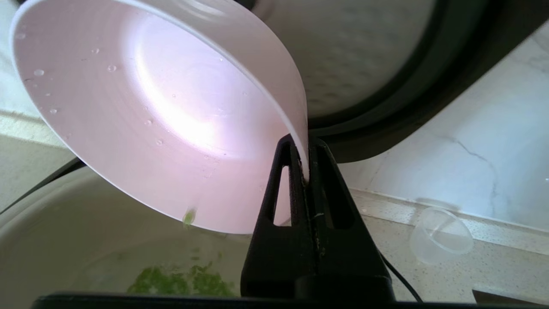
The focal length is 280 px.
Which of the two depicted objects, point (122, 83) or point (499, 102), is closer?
point (122, 83)

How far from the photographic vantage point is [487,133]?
1.091 feet

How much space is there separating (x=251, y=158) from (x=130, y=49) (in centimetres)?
9.5

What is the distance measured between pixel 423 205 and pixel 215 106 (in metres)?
0.363

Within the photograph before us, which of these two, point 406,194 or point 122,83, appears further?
point 406,194

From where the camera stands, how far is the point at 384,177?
38.6 cm

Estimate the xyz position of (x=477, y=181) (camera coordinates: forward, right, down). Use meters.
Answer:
(0.375, 0.272, 0.035)

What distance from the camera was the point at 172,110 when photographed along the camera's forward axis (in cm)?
18.2

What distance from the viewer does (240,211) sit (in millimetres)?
185

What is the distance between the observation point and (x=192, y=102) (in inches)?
6.91

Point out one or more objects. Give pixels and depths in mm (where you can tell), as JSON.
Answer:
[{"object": "pale pink bowl", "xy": [163, 125], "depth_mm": 188}, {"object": "small clear cup", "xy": [441, 235]}]

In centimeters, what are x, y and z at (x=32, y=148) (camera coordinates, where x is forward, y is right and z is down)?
(40.4, -35.8, -1.1)

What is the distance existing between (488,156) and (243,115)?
342 millimetres

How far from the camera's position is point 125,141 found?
0.585ft

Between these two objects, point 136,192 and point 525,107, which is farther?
point 525,107

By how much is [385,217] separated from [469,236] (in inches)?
5.49

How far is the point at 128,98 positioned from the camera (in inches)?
6.71

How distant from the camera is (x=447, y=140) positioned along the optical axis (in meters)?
0.343
